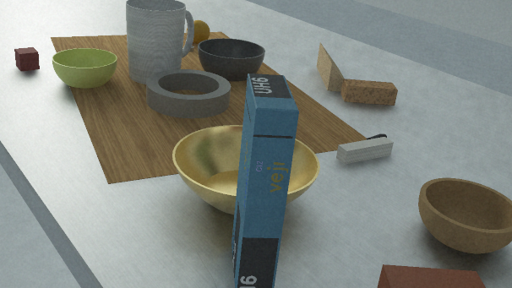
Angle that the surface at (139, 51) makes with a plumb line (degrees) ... 3
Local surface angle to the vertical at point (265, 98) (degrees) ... 90
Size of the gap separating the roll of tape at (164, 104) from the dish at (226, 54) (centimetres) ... 3.0
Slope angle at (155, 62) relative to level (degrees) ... 87
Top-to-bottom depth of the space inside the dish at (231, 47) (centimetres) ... 3.0
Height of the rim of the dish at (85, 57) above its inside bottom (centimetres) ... 2.5
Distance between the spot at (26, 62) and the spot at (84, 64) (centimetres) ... 7.5
